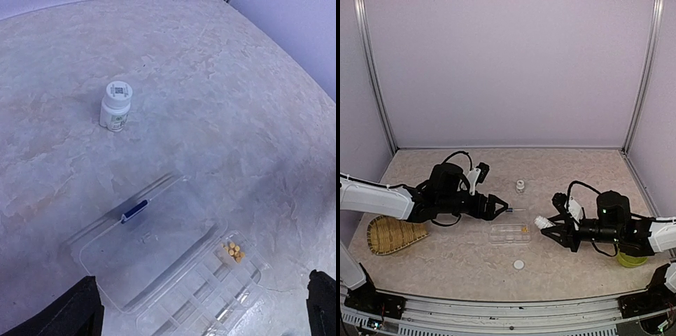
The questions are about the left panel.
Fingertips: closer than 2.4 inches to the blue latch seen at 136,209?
no
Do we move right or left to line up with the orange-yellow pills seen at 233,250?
right
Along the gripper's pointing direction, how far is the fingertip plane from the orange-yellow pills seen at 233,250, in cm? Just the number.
11.3
